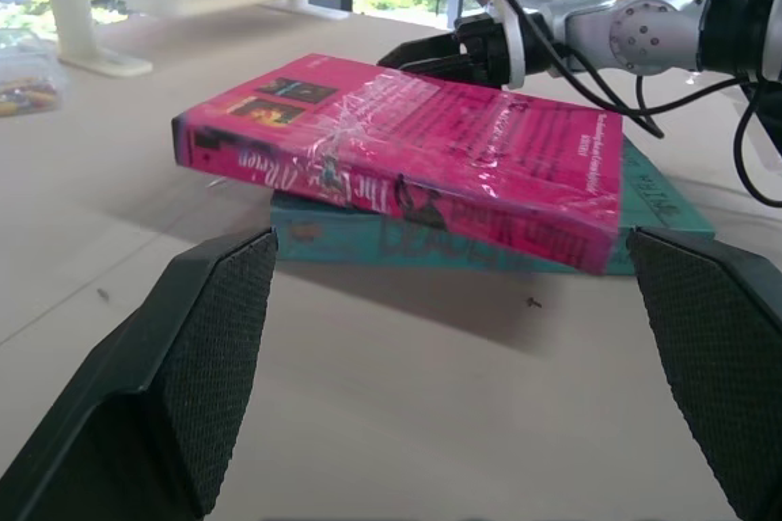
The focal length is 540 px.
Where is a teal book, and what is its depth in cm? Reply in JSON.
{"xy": [317, 231], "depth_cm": 27.3}
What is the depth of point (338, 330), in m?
0.240
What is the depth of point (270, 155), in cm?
25.2
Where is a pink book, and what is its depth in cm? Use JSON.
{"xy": [513, 170], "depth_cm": 25.4}
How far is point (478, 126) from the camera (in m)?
0.298
